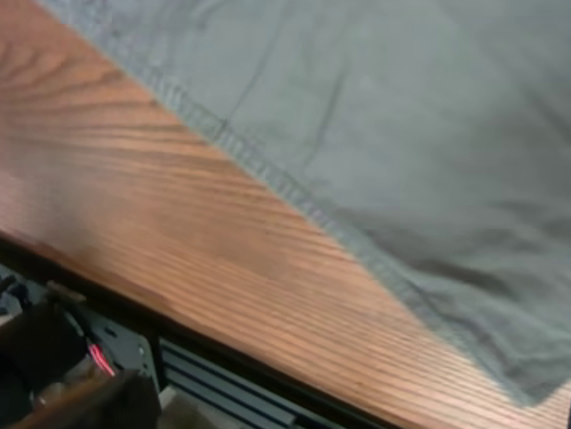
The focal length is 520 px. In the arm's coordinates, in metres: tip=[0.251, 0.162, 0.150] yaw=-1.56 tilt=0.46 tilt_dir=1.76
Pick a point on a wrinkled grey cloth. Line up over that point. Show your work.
Wrinkled grey cloth: pixel (554, 104)
Spot straight below the gripper: (530, 124)
Offset right in the picture ≈ 0.008 m
Offset up in the picture ≈ 0.010 m
Picture right, in the arm's axes = (cos(yaw), sin(yaw)) = (cos(-1.56), sin(-1.56)) = (0.011, -1.000)
Picture up, in the arm's axes = (-sin(yaw), cos(yaw)) = (1.000, 0.011)
Move = offset right × picture right + offset up × picture up = 0.008 × (0.011, -1.000) + 0.010 × (1.000, 0.011) = (0.010, -0.008) m
New position = tip + move = (0.251, 0.162) + (0.010, -0.008) = (0.261, 0.154) m
Distance to move = √(0.010² + (-0.008)²) = 0.013 m
Lined up to begin with (within 0.02 m)? 0.013 < 0.02, so yes
